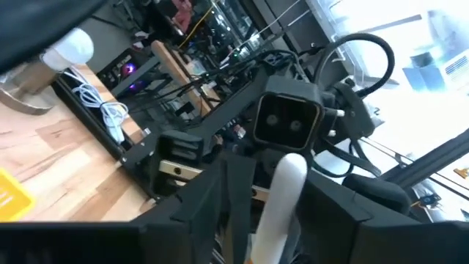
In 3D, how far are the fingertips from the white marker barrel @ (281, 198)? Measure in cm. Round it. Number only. 3
